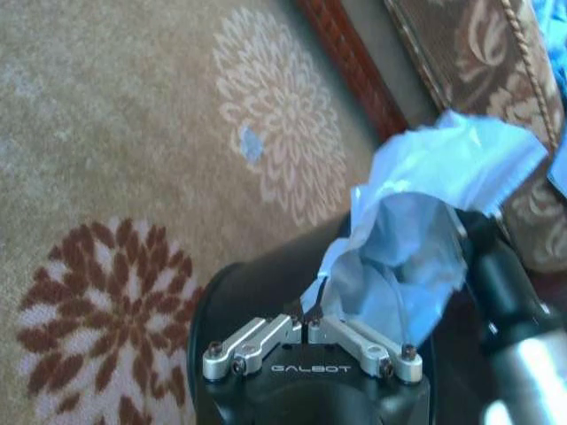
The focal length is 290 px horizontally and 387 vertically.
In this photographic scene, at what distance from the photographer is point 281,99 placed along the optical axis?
2.310 feet

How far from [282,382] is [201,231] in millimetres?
381

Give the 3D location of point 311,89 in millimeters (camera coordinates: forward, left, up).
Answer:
(808, -66, 263)

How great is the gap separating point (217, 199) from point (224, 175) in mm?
42

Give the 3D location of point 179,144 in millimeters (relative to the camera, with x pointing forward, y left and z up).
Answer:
(485, 182, 89)

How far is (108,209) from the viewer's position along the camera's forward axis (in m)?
0.38

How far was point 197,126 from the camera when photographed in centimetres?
51.9

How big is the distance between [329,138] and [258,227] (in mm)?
354

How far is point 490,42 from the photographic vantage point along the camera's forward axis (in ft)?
2.02

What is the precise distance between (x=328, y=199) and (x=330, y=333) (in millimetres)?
590

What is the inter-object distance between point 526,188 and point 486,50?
0.35 metres

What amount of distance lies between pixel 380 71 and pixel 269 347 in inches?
29.86

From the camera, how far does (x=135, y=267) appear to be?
0.39 m

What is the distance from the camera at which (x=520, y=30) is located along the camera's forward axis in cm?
60.8

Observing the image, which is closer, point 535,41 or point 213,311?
point 213,311

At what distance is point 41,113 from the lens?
357mm

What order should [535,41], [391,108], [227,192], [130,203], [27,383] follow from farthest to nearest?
[391,108] → [535,41] → [227,192] → [130,203] → [27,383]

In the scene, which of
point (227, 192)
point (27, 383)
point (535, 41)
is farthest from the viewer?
point (535, 41)

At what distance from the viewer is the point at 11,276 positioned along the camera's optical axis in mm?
302

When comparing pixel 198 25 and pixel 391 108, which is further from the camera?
pixel 391 108

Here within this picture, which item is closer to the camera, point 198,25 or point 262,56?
point 198,25

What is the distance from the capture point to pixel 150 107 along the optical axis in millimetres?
463

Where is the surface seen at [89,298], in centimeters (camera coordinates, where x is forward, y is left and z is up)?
(34.5, 23.9, -7.5)
